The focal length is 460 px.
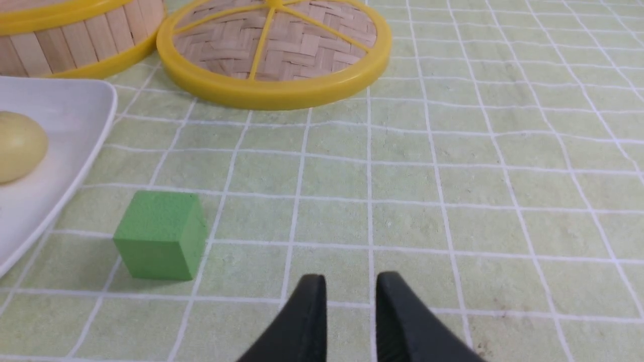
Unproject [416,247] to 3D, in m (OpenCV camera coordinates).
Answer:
(0.052, 0.035, 0.279)

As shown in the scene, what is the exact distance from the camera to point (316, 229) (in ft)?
0.940

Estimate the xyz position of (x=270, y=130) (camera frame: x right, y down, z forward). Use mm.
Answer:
(-48, -46, 357)

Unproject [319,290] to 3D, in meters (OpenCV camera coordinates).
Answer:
(-0.003, 0.023, 0.103)

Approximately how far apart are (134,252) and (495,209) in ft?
0.731

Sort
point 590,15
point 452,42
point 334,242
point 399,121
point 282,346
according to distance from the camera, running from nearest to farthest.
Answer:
point 282,346
point 334,242
point 399,121
point 452,42
point 590,15

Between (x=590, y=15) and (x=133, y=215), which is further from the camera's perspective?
(x=590, y=15)

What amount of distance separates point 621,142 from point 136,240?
0.355 metres

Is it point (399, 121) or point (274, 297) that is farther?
point (399, 121)

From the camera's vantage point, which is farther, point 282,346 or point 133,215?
point 133,215

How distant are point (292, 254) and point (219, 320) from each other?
5.6cm

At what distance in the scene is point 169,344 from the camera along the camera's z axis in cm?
23.0

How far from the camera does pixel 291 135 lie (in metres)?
0.352

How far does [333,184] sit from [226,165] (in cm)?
7.9

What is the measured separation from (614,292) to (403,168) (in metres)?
0.149

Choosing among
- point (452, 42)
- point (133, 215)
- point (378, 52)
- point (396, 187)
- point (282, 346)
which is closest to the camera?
point (282, 346)

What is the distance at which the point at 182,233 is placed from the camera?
0.780 ft

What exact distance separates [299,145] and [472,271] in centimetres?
15.4

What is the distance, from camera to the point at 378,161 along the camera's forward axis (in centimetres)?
33.6

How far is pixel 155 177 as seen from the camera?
316 mm

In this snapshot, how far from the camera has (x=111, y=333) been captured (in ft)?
0.765

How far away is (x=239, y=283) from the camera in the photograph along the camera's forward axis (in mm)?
257

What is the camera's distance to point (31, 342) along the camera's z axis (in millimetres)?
228
